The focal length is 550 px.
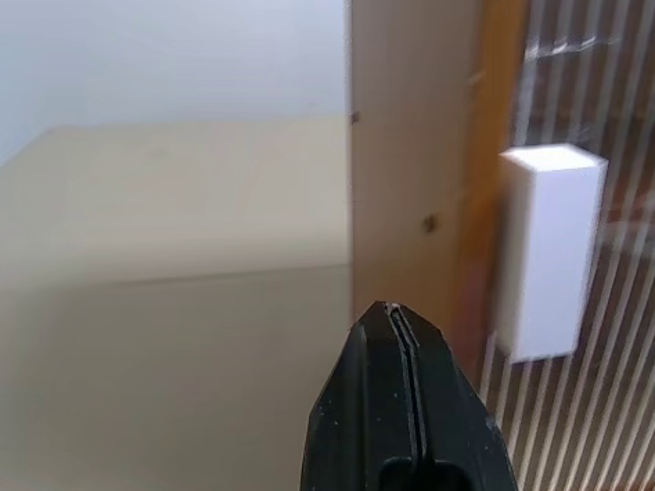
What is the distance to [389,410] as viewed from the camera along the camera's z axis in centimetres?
7.0

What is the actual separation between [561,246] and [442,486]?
0.248 feet

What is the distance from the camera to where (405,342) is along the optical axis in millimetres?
84

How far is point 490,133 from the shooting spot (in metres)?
0.114

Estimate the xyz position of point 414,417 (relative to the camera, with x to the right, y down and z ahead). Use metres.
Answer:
(0.011, 0.023, 0.070)

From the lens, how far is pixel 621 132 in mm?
130

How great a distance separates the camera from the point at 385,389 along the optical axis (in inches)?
2.90

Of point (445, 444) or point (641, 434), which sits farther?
point (641, 434)

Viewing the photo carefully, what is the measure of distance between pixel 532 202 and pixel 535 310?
3.2cm

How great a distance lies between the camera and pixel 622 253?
14.2cm

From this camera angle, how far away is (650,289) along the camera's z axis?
0.486 feet

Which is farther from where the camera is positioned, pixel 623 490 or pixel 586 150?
pixel 623 490

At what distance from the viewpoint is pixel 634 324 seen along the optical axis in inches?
6.03

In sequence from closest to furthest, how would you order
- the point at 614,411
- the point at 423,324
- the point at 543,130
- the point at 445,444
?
the point at 445,444, the point at 423,324, the point at 543,130, the point at 614,411

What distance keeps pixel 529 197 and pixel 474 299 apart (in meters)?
0.028

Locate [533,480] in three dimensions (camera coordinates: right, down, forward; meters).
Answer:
(0.071, 0.081, 0.179)

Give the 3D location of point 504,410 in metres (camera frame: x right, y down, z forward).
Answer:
(0.053, 0.050, 0.159)

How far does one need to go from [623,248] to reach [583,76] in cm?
4.9

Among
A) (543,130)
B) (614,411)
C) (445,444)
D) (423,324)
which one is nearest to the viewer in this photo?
(445,444)

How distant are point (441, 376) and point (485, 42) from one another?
67mm

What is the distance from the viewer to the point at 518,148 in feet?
0.383

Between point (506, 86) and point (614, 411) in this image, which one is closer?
point (506, 86)
